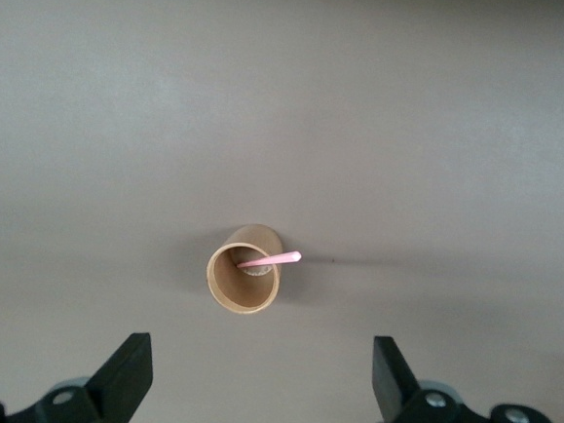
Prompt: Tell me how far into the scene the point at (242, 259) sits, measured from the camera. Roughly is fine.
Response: 53 centimeters, roughly.

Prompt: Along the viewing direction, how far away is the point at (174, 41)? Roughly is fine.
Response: I'd say 50 centimeters.

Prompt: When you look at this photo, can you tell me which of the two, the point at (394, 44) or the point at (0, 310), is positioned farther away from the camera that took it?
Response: The point at (0, 310).

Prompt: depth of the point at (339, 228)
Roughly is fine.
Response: About 53 centimeters from the camera.

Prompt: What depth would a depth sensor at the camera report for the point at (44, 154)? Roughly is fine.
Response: It's roughly 53 centimeters from the lens.

